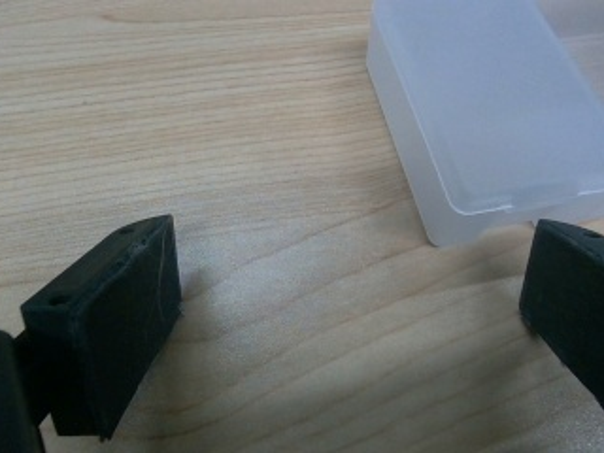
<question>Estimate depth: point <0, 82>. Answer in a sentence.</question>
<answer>Point <0, 82> appears at a camera distance of 13.9 centimeters.</answer>
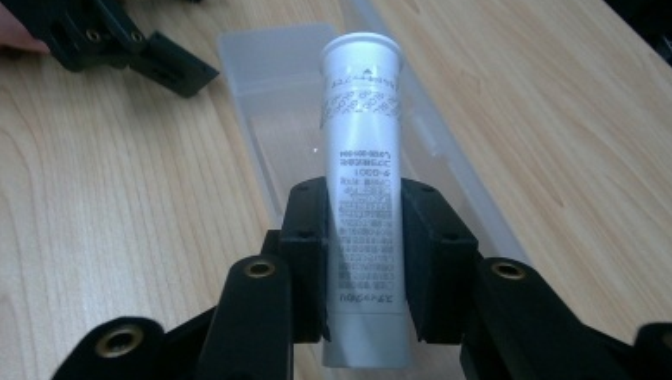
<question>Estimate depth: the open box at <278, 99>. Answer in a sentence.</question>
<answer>The open box at <278, 99> appears at a camera distance of 20.9 centimeters.</answer>
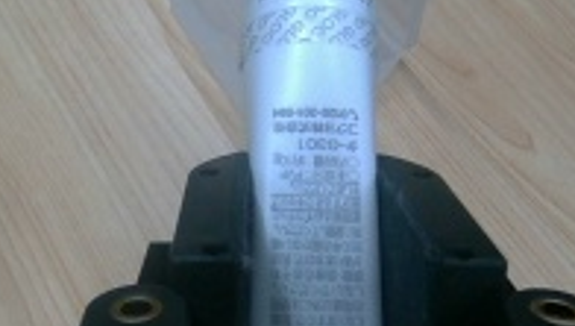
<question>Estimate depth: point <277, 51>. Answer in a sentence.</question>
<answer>Point <277, 51> appears at a camera distance of 10.6 centimeters.</answer>
